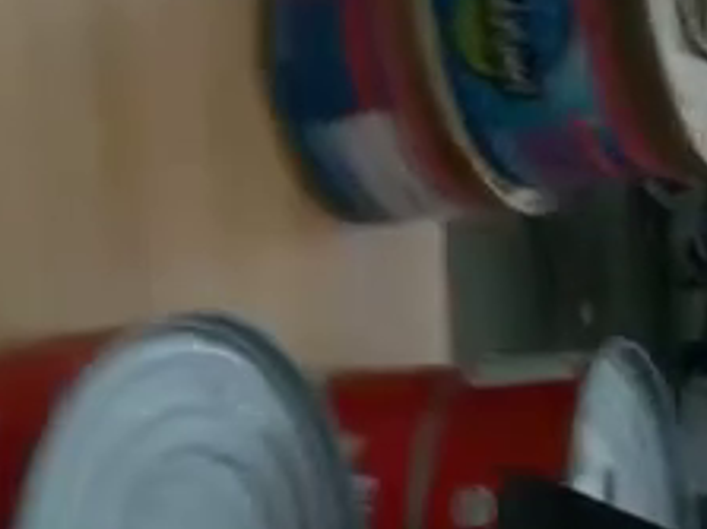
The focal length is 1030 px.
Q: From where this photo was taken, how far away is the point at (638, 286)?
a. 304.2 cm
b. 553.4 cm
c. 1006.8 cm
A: a
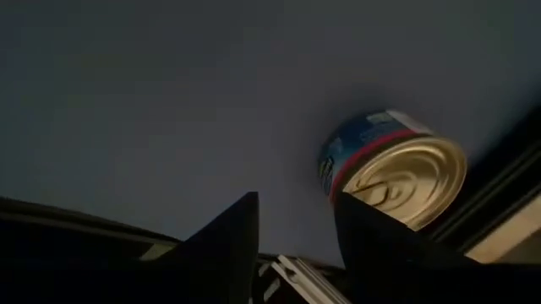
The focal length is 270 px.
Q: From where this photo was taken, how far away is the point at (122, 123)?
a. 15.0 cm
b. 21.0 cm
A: a
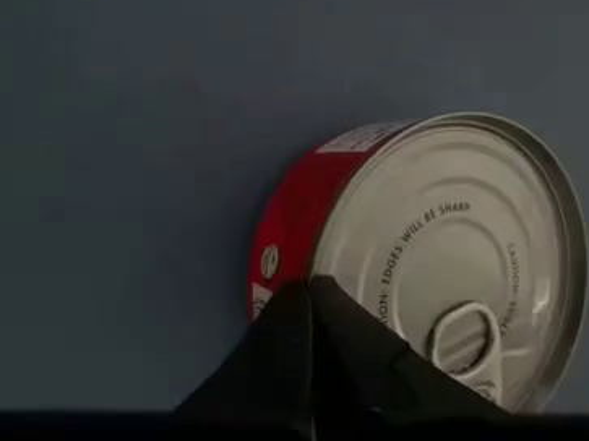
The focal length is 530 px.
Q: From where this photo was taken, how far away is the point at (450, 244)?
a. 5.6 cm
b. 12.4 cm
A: b
